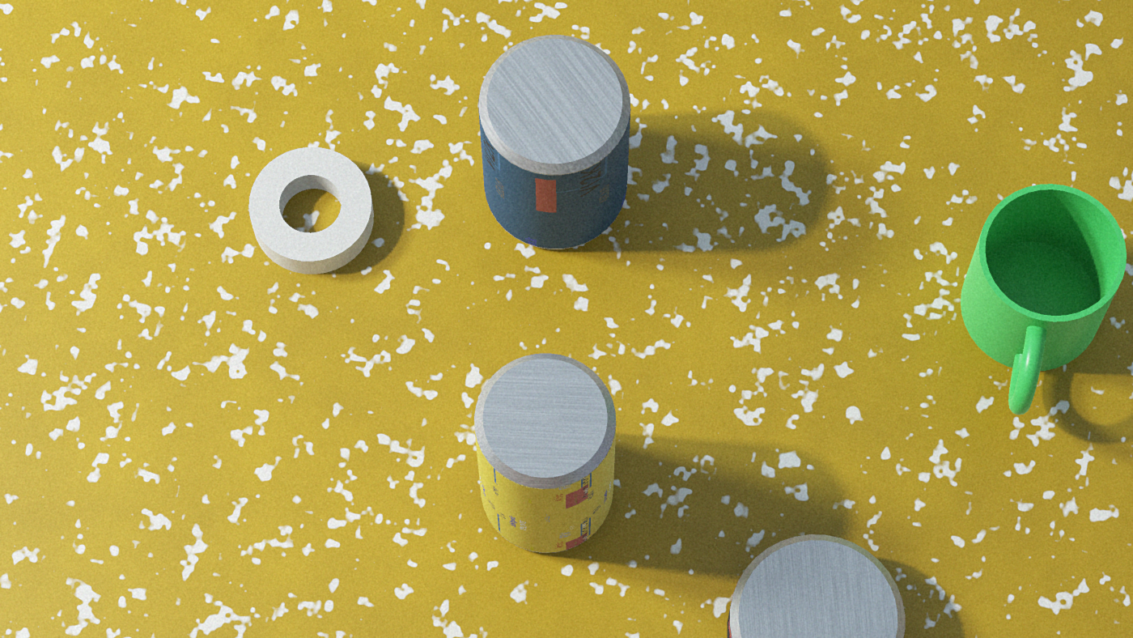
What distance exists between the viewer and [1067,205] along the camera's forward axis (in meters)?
1.529

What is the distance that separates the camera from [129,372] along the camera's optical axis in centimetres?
156.4

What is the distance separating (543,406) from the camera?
142.9 cm

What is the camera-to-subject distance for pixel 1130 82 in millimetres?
1617

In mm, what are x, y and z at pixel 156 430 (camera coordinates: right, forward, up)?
(-207, 1554, -56)

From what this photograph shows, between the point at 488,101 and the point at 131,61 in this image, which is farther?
the point at 131,61

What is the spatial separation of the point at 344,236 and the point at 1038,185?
1.150 ft

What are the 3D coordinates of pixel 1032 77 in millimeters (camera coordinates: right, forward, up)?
(245, 1618, 127)

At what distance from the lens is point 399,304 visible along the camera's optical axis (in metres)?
1.576

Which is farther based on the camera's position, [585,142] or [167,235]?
[167,235]

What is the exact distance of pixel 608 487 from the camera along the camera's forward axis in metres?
1.490

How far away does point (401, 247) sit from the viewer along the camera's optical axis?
5.204 ft

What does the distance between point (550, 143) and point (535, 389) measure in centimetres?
13.0

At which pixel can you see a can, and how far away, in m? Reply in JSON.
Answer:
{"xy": [545, 452], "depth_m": 1.422}

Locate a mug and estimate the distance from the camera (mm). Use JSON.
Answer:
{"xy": [1043, 275], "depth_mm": 1576}

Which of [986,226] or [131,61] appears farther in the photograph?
[131,61]

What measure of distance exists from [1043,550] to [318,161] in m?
0.417

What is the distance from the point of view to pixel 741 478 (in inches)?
60.81

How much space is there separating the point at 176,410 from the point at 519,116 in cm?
23.6
